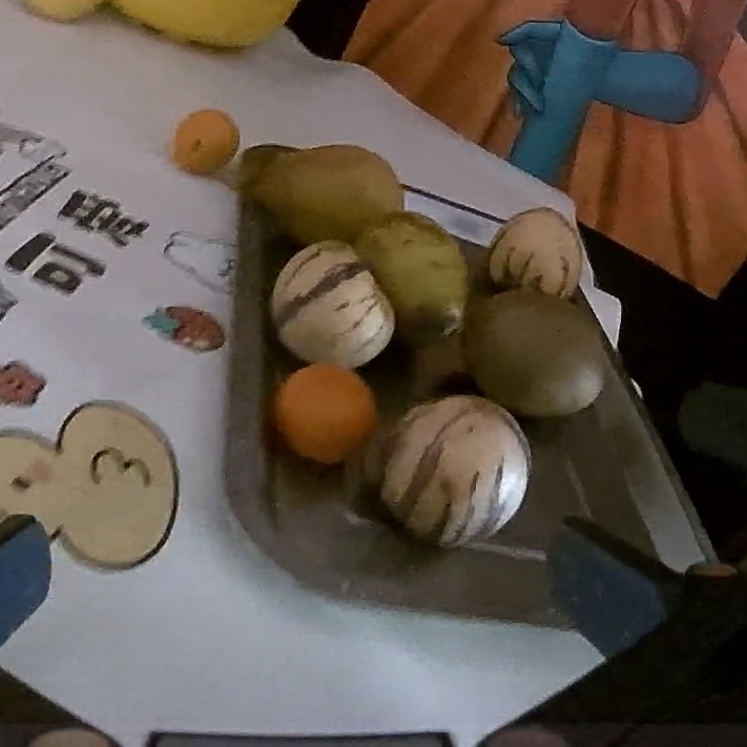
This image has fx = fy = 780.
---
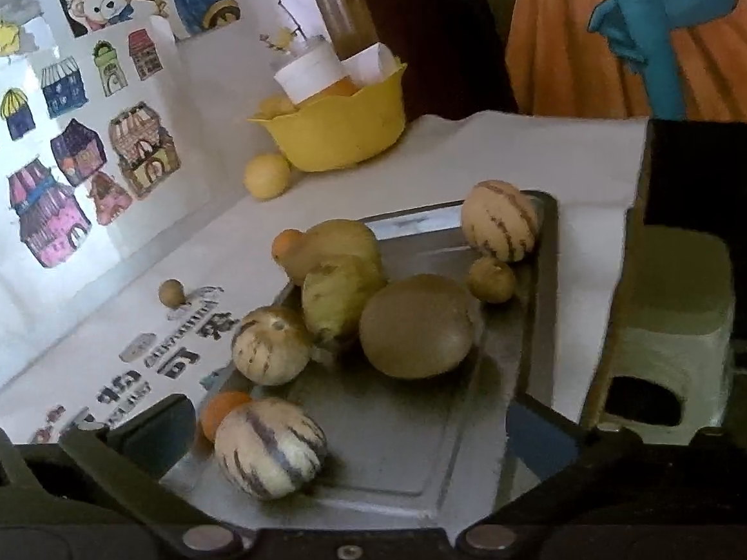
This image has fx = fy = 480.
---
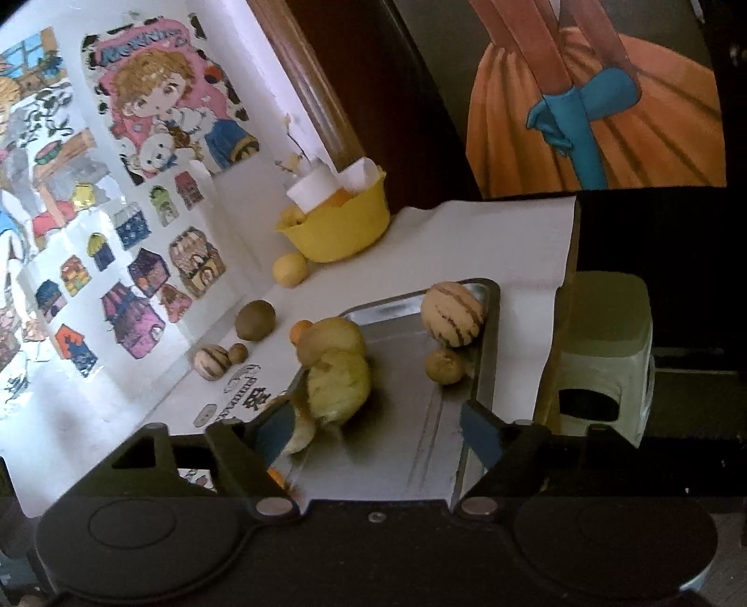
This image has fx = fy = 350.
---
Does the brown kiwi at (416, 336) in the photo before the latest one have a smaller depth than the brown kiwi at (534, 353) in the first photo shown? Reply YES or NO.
YES.
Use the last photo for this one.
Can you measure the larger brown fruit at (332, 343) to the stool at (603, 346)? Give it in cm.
50.2 cm.
